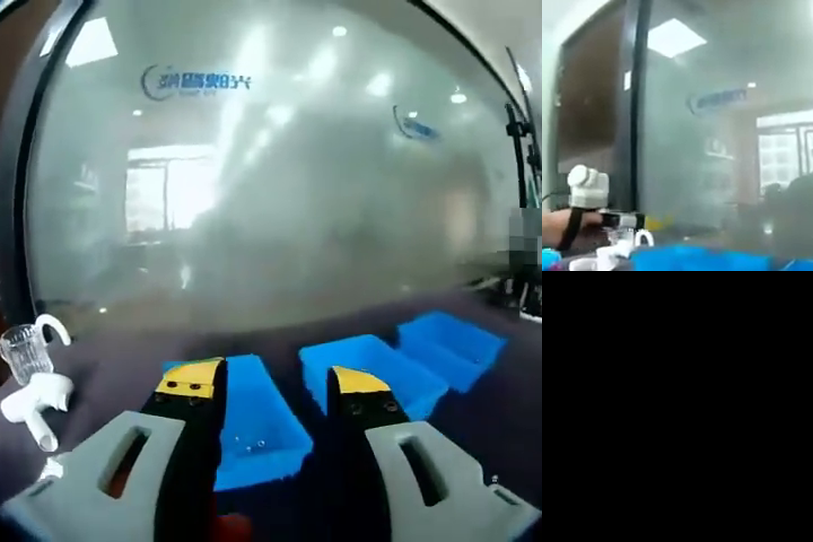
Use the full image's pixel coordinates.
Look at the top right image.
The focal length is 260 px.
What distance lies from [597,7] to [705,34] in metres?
1.092

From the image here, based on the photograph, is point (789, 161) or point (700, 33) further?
point (700, 33)

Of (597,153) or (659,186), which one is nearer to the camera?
(659,186)

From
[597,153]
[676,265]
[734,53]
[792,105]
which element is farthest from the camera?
[597,153]

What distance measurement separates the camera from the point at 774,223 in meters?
0.694

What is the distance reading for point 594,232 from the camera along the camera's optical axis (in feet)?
1.408

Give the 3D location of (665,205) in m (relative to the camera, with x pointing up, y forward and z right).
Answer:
(-0.274, 0.989, -0.047)

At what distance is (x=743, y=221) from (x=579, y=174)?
54.8 cm

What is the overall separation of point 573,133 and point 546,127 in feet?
0.992

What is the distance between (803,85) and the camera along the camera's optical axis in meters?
0.699

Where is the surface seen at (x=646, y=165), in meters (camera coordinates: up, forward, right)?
(-0.125, 1.093, -0.132)

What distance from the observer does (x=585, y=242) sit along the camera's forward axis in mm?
421

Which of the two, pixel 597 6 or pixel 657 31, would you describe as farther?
pixel 597 6

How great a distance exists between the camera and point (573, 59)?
181.4 centimetres

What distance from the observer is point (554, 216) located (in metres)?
0.396

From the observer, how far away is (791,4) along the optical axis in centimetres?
75.5

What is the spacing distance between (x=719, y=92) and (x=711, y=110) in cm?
7.2

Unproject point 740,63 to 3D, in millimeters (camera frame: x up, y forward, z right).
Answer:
(259, 856, 208)

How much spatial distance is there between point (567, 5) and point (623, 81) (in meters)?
1.387

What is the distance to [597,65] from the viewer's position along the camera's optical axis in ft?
5.109

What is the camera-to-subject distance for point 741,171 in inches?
31.35

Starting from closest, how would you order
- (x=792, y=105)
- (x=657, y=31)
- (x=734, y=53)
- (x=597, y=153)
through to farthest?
1. (x=792, y=105)
2. (x=734, y=53)
3. (x=657, y=31)
4. (x=597, y=153)

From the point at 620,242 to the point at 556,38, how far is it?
1.871m
